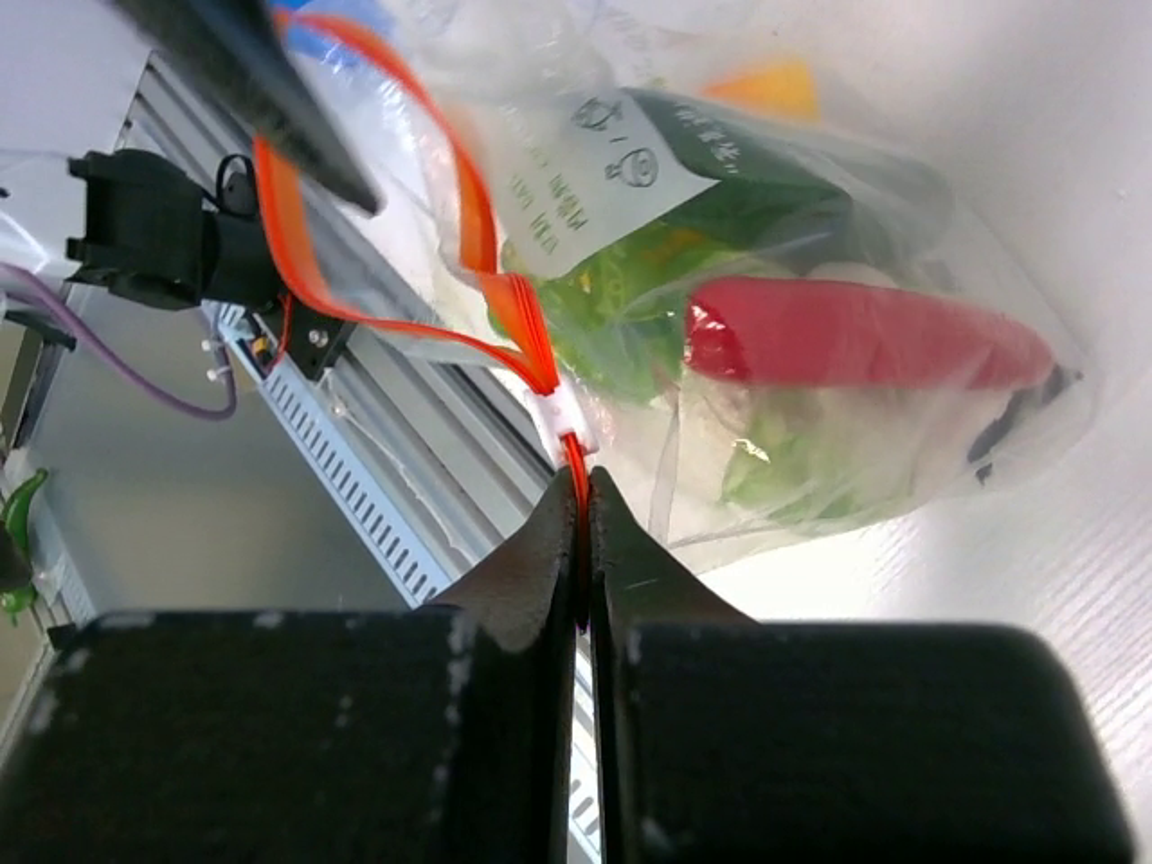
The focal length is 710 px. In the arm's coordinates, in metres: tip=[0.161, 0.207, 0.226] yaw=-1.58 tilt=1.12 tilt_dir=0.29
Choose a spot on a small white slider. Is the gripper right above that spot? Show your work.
Small white slider: pixel (560, 416)
Where the gripper would land: (825, 527)
Gap right in the picture ≈ -0.002 m
Gap up in the picture ≈ 0.021 m
Picture right, in the arm's axes = (cos(yaw), sin(yaw)) = (cos(-1.58), sin(-1.58)) = (-0.009, -1.000)
Picture up, in the arm's axes = (-sin(yaw), cos(yaw)) = (1.000, -0.009)
Move = gap right · picture right + gap up · picture up = -0.002 · (-0.009, -1.000) + 0.021 · (1.000, -0.009) = (0.021, 0.002) m
Target = tip + move = (0.161, 0.207) + (0.021, 0.002) = (0.182, 0.209) m
Distance to move = √(0.021² + 0.002²) = 0.021 m
Lined up (within 0.02 m)? 0.021 ≥ 0.02, so no
